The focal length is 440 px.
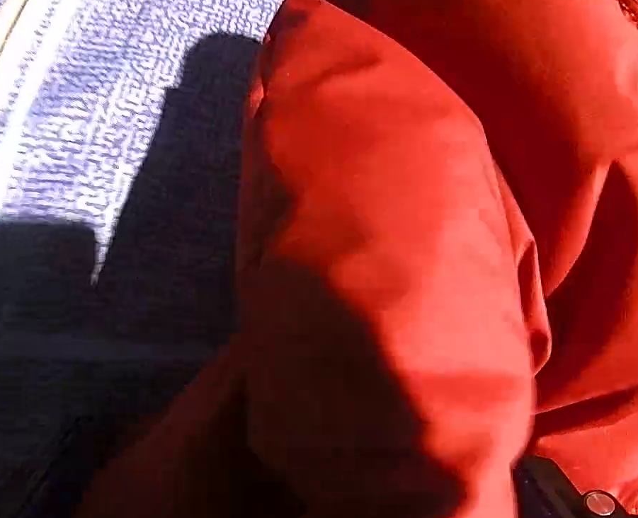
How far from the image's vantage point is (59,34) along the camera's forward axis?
12.1 cm

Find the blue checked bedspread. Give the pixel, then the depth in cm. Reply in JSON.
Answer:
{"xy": [39, 47], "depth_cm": 11.7}

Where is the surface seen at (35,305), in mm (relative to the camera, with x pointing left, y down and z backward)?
(88, 13, -114)

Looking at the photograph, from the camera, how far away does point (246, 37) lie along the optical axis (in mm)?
161

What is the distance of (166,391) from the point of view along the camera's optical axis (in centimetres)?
13.5

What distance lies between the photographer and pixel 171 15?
0.144 metres

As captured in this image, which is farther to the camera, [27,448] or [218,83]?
[218,83]

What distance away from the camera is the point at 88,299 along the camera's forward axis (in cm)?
12.4

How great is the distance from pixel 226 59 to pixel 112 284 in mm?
96

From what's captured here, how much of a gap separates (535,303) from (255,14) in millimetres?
157

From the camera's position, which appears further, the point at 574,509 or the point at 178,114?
the point at 178,114

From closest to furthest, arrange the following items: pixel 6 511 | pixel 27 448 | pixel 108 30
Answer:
pixel 6 511
pixel 27 448
pixel 108 30

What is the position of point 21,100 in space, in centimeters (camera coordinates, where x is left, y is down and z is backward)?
(9.9, -5.7, -11.6)

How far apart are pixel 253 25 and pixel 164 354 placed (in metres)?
0.136

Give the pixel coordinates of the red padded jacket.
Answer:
[464,238]

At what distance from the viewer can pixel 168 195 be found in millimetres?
141

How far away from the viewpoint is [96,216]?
0.421 ft

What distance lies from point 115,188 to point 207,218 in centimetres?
3.4

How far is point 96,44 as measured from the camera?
5.09 inches
